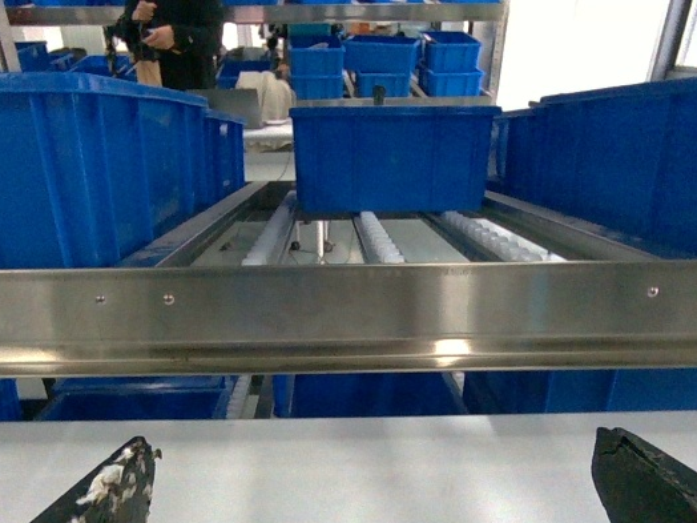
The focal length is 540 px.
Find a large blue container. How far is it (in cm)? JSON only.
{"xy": [367, 159], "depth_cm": 88.9}
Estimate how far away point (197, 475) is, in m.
0.478
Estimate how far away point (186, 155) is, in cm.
73.1
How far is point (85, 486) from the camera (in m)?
0.082
